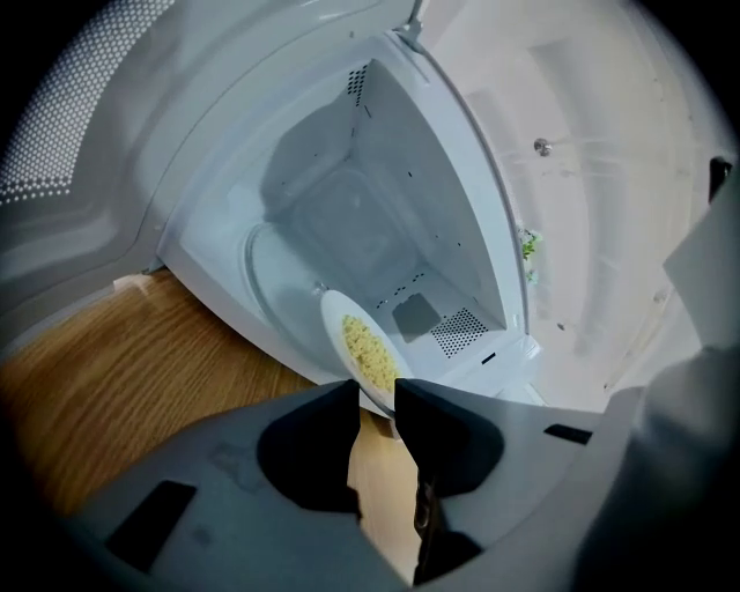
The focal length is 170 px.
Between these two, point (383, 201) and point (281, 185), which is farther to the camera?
point (383, 201)

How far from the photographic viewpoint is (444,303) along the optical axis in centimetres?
28.2

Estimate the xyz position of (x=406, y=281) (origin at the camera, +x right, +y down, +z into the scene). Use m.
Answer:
(0.077, -0.034, 0.402)

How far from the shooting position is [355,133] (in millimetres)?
168

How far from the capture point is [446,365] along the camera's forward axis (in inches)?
8.08

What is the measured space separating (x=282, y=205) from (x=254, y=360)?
10.15 inches

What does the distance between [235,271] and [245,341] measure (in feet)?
0.23

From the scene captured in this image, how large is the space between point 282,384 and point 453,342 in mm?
214

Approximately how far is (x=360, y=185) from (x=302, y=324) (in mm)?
286

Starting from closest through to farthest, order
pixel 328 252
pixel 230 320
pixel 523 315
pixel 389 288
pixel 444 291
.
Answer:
pixel 230 320 < pixel 523 315 < pixel 444 291 < pixel 328 252 < pixel 389 288

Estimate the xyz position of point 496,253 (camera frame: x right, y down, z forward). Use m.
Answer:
(0.104, -0.036, 0.128)

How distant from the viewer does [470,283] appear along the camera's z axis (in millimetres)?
235

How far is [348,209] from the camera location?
12.90 inches

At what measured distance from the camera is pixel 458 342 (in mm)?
218

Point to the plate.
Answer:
[333, 306]

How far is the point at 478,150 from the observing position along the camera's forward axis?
8.7 centimetres

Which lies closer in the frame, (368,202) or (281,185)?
(281,185)

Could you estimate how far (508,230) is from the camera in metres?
0.12
